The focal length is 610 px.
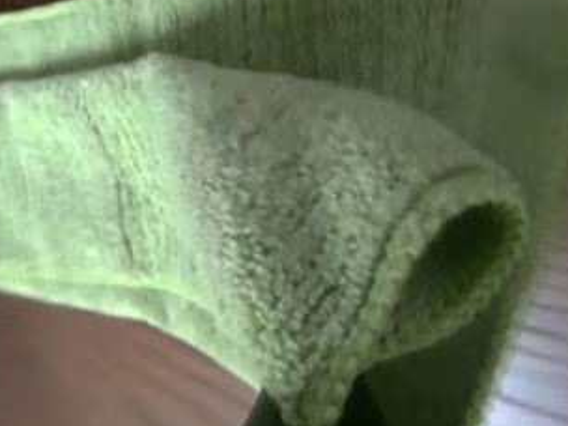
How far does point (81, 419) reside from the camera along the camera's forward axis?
30.1 centimetres

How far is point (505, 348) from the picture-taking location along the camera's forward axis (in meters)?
0.168

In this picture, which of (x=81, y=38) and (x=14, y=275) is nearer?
(x=81, y=38)

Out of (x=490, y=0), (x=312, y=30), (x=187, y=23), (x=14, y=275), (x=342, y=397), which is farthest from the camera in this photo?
(x=14, y=275)

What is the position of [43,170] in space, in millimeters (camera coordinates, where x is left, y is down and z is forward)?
(98, -17, 251)

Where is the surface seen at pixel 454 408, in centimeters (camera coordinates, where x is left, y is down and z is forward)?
(-4.5, 5.2, 16.1)

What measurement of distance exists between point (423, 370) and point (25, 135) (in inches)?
7.24

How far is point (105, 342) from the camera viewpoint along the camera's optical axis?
275 mm

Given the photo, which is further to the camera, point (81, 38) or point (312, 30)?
point (81, 38)

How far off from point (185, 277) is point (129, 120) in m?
0.061

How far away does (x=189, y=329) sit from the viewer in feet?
0.777

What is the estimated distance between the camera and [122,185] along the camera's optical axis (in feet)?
0.749

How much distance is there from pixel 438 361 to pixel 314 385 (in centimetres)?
9.0

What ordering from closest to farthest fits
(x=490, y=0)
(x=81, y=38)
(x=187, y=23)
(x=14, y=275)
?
1. (x=490, y=0)
2. (x=187, y=23)
3. (x=81, y=38)
4. (x=14, y=275)

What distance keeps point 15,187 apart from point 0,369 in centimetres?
12.2

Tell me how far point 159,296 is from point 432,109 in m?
0.132

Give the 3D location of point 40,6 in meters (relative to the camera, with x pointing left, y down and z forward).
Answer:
(0.099, -0.084, 0.246)

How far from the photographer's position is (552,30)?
14.3cm

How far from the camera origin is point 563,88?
14.5 centimetres

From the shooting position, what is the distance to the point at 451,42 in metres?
0.157

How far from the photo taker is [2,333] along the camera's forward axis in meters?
0.323

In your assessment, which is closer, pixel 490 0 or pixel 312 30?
pixel 490 0

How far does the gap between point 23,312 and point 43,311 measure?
0.061 ft
